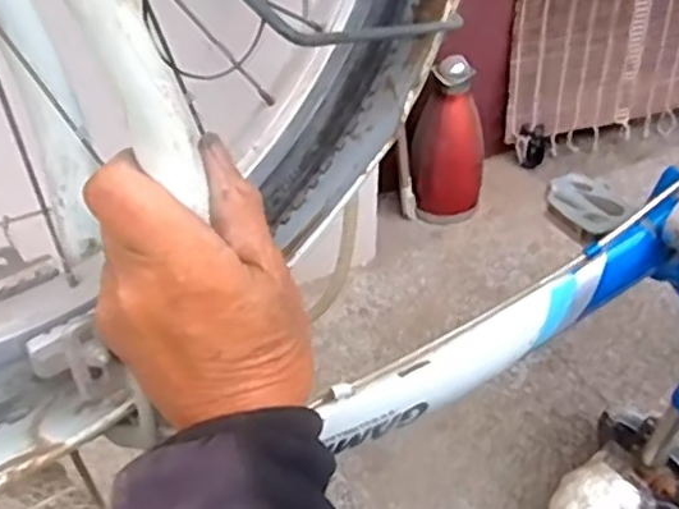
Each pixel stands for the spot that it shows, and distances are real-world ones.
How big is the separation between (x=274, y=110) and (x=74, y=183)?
0.10 metres

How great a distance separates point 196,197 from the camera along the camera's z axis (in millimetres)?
267

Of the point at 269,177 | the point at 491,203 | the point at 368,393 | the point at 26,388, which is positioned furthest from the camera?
the point at 491,203

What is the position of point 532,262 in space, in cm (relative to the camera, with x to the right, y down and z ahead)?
(33.9, 1.5, 127.6)

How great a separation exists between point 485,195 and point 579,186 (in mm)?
636

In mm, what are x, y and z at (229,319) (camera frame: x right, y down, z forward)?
(-40, 23, 266)

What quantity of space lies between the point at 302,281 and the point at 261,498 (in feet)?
3.24

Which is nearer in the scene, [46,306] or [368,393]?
[46,306]

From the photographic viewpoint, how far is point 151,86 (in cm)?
23.3

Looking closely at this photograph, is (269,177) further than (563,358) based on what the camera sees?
No

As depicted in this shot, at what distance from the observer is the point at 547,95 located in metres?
1.46

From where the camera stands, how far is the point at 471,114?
1246 mm

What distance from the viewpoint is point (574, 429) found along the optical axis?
1.00m

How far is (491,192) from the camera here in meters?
1.39

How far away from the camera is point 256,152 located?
1.170 feet

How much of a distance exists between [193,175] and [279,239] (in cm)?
16.1

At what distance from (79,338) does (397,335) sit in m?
0.86

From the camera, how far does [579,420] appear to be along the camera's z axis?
3.333 ft

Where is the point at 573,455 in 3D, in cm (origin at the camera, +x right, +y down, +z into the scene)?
(31.0, 26.7, 96.1)

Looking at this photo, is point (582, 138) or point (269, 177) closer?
point (269, 177)

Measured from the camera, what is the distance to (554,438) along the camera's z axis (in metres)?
0.99

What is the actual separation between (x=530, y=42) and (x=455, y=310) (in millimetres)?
549

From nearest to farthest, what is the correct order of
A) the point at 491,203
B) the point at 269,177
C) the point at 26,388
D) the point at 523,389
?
1. the point at 26,388
2. the point at 269,177
3. the point at 523,389
4. the point at 491,203
